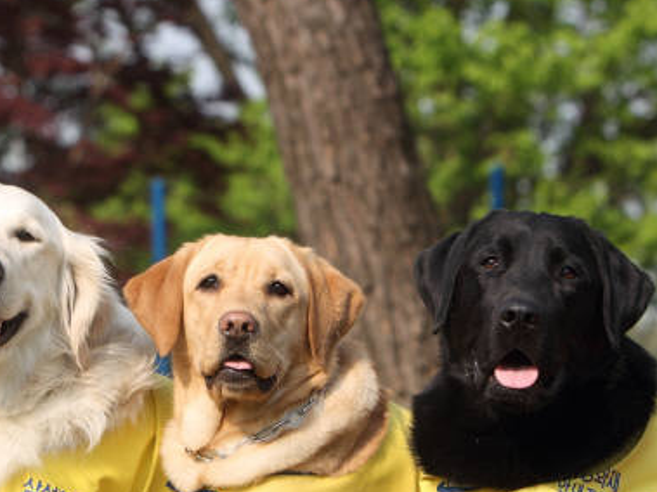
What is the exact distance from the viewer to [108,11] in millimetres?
13428

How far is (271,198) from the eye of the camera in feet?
63.7

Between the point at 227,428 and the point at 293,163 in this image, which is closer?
the point at 227,428

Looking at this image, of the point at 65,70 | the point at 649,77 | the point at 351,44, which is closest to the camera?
the point at 351,44

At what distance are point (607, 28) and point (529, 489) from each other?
55.6ft

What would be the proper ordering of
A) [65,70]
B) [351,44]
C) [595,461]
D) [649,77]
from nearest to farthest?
[595,461]
[351,44]
[65,70]
[649,77]

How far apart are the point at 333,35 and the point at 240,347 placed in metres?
3.22

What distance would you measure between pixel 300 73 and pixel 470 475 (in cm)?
331

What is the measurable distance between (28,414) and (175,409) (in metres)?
0.50

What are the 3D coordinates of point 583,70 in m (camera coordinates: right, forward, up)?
(3.86, 18.88, 2.67)

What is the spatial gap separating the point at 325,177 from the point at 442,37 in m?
12.6

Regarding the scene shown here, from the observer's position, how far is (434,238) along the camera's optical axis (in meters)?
6.77

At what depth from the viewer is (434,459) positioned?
399 cm

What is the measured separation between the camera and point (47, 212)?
4192 mm

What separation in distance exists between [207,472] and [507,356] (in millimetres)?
1028

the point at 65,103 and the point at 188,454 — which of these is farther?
the point at 65,103

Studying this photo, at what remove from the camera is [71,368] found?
13.6ft

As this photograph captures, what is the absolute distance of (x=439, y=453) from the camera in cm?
398

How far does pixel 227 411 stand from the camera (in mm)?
4020

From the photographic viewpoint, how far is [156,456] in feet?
13.7

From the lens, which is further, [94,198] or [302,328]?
[94,198]

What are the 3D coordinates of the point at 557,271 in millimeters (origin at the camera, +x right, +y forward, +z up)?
(713, 3867, -79)

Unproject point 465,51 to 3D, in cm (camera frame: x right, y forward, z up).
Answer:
(209, 1893, 299)
